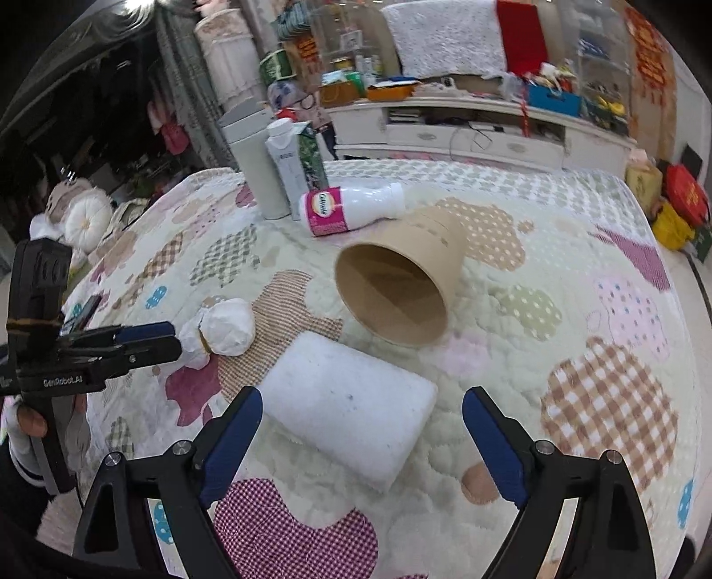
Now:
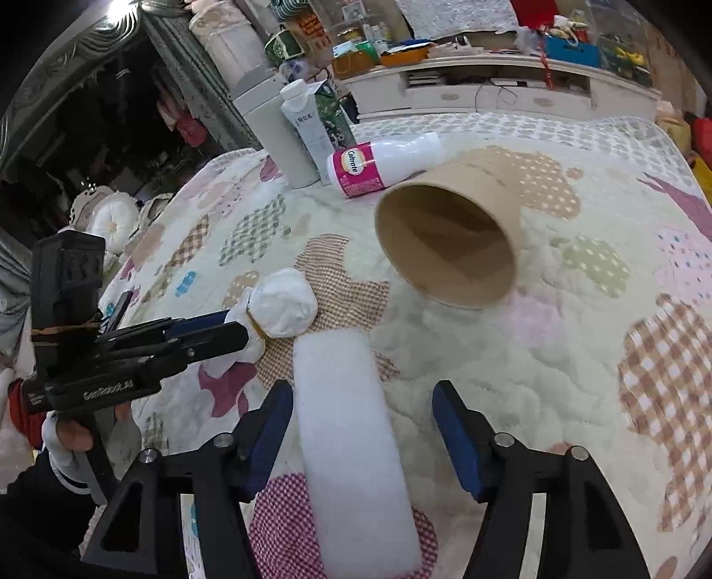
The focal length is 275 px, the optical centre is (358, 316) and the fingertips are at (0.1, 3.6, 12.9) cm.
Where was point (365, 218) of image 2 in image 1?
[328, 258]
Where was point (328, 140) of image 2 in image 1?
[303, 180]
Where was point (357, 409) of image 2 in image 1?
[307, 424]
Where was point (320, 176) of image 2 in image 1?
[292, 211]
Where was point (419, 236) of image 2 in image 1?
[371, 282]
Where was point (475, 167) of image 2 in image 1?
[422, 228]
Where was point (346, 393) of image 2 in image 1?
[298, 412]
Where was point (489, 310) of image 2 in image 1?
[425, 348]
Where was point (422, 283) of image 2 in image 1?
[370, 323]
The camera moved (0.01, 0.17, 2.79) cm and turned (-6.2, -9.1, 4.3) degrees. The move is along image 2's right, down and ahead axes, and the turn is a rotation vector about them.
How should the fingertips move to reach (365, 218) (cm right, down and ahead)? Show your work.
Same point in image 1: (328, 258)
Lens distortion: small
Corrected for the turn = (328, 258) rotated by (6.2, 9.1, -4.3) degrees = (366, 227)
Disparity in y = 227 - 218 = 9 px, too small to triangulate
Depth ≈ 23.1 cm
Right of the camera ≈ 0.6 cm
Down from the camera ≈ -8.7 cm
Offset = (right, down, depth) - fingertips = (0.6, -8.7, 23.1) - (0.1, 3.6, 12.9) = (0.5, -12.3, 10.2) cm
Between the fingers? no
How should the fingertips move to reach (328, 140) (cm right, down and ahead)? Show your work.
Same point in image 1: (303, 180)
Lens distortion: too large to triangulate
Depth ≈ 24.8 cm
Right of the camera ≈ -3.2 cm
Down from the camera ≈ -18.7 cm
Offset = (right, down, depth) - fingertips = (-3.2, -18.7, 24.8) - (0.1, 3.6, 12.9) = (-3.3, -22.3, 11.9) cm
Between the fingers? no
